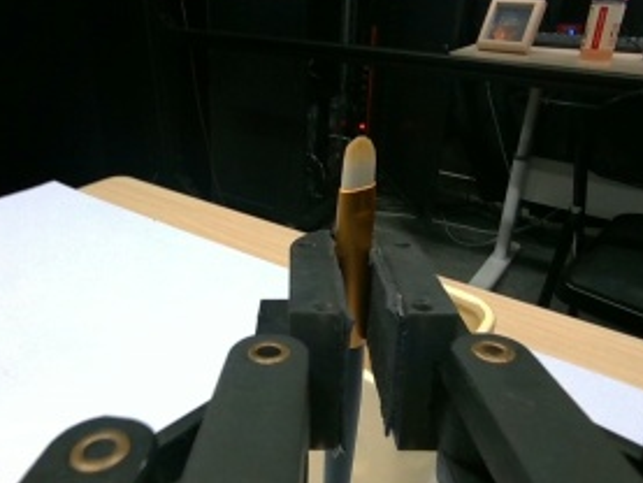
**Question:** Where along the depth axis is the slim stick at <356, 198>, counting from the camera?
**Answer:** 3.9 in

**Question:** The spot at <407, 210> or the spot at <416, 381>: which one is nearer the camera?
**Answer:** the spot at <416, 381>

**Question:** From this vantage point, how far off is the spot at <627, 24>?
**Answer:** 57.1 in

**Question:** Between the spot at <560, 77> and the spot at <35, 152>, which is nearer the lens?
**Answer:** the spot at <560, 77>

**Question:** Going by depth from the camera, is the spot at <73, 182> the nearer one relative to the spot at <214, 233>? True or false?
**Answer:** false

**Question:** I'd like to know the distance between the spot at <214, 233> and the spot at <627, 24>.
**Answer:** 57.0 in

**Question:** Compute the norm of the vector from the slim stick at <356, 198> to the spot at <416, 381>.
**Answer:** 1.5 in

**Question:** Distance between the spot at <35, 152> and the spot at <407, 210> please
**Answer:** 54.4 in

